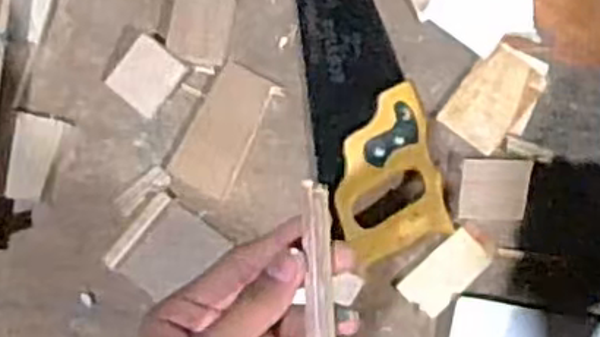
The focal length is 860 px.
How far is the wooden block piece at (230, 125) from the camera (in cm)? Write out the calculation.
Edges: (255, 72), (188, 196)
Physical size ≈ 12.7 cm
Apparent size = √((255 - 188)² + (196 - 72)²) = 141 px
Depth = focal length · physical size / apparent size = 860 · 12.7 / 141 = 77.5 cm
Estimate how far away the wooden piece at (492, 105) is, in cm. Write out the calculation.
Edges: (534, 50), (461, 145)
Physical size ≈ 10.9 cm
Apparent size = √((534 - 461)² + (145 - 50)²) = 120 px
Depth = focal length · physical size / apparent size = 860 · 10.9 / 120 = 78.1 cm
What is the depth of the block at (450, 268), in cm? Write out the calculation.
Edges: (411, 305), (480, 241)
Physical size ≈ 8.3 cm
Apparent size = √((480 - 411)² + (305 - 241)²) = 94 px
Depth = focal length · physical size / apparent size = 860 · 8.3 / 94 = 75.9 cm
